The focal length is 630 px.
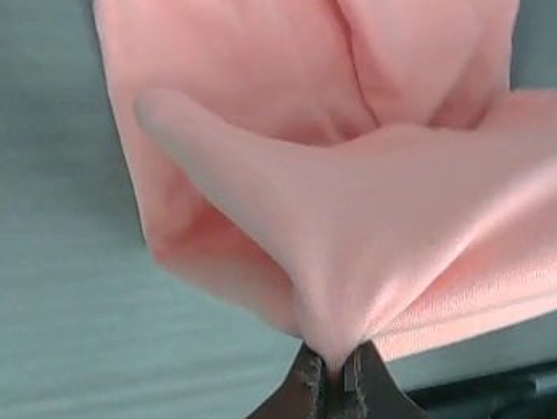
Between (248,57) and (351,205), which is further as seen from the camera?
(248,57)

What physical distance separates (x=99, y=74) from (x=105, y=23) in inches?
0.88

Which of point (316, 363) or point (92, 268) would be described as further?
point (92, 268)

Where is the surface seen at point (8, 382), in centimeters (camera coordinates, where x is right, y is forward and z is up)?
(-12.0, 29.1, -7.8)

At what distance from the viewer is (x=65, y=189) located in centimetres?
28.7

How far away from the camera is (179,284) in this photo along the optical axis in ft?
1.033

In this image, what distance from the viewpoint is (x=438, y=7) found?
0.330 metres

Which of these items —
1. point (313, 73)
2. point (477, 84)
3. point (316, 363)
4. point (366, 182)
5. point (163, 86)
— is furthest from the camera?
point (477, 84)

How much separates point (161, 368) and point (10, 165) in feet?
0.385

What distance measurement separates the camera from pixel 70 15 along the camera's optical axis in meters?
0.276

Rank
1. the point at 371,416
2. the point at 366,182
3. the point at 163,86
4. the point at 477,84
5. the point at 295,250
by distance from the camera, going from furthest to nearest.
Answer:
the point at 477,84 → the point at 163,86 → the point at 366,182 → the point at 295,250 → the point at 371,416

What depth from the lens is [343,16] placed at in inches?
12.40

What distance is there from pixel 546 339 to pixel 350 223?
0.340 m

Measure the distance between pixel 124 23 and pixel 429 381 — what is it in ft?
0.892

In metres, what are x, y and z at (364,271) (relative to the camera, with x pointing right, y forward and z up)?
(0.020, 0.143, -0.014)

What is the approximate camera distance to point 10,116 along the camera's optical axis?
0.899ft

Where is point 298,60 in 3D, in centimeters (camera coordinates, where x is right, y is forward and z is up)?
(1.0, 30.9, 7.0)

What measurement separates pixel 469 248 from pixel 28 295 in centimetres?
20.5

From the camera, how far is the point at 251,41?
0.299m

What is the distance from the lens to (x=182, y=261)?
11.15 inches

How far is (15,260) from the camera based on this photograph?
0.931 feet

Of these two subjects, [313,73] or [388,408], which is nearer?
[388,408]
